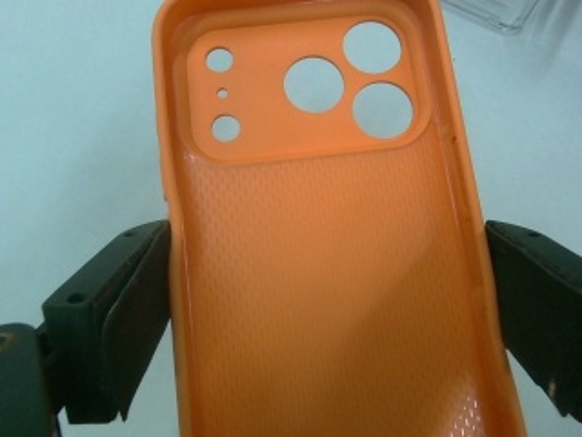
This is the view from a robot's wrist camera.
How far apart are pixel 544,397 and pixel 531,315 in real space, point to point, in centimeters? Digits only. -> 10.3
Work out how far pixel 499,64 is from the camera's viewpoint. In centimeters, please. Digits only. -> 20.6
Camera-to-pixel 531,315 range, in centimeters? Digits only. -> 7.3
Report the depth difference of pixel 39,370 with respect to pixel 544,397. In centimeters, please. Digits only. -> -9.3
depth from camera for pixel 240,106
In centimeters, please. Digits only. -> 9.0
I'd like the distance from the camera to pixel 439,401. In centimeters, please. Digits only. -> 8.2
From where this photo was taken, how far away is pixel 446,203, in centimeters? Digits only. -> 8.7
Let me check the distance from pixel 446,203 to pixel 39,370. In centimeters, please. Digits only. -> 8.1
